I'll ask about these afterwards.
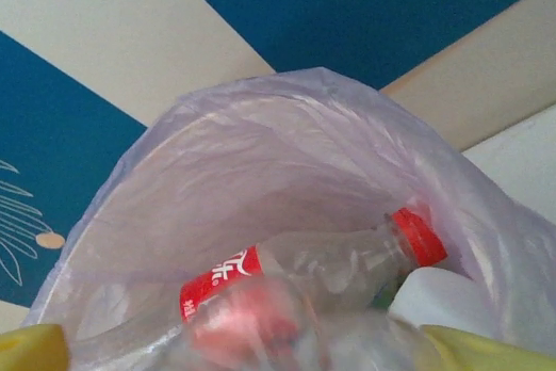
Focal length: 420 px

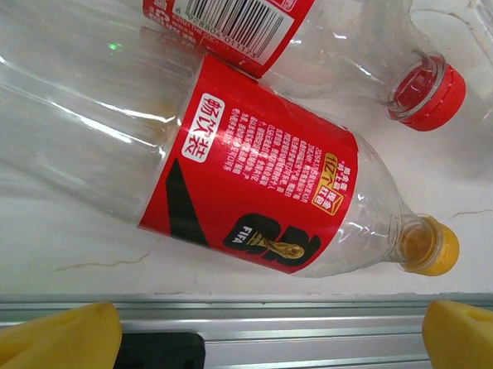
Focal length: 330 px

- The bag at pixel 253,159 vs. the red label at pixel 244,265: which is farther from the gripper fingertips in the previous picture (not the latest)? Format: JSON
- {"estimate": "bag"}
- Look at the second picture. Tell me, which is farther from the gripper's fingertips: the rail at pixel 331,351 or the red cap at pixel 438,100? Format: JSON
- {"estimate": "rail"}
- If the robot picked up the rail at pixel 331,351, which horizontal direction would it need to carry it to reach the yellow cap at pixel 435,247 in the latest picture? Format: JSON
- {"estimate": "right"}
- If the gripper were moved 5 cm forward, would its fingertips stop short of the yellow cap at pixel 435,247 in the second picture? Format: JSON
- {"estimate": true}
